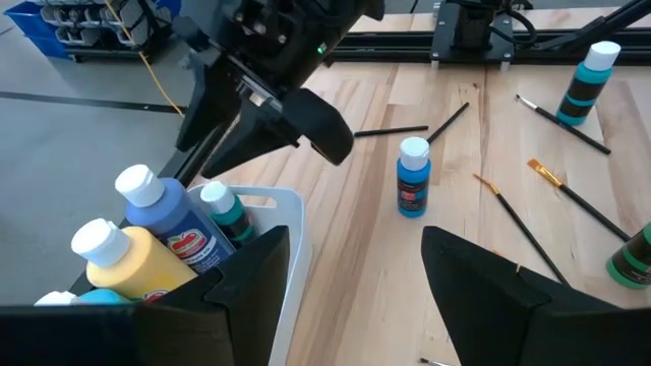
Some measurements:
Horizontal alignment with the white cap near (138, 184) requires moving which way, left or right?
left
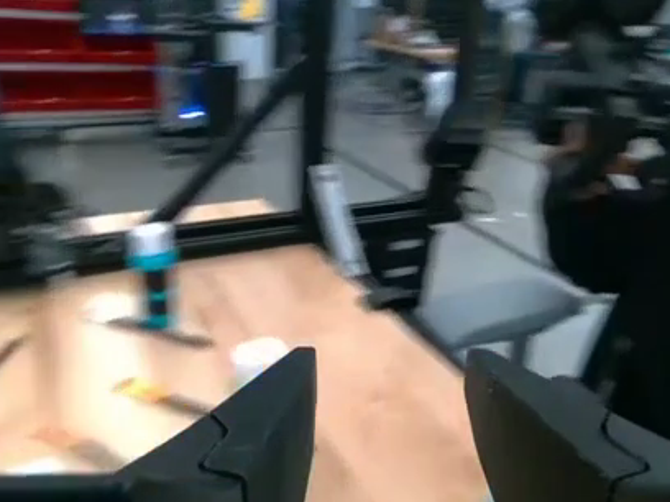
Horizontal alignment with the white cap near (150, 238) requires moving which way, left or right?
left
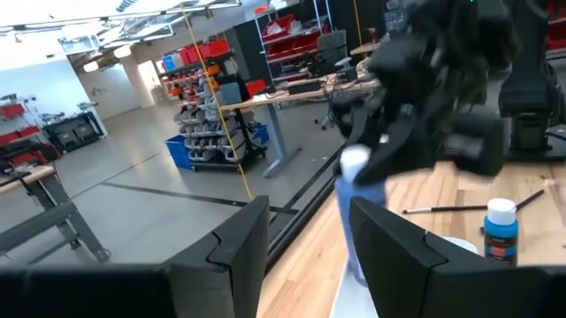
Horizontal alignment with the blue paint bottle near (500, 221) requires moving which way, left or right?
right
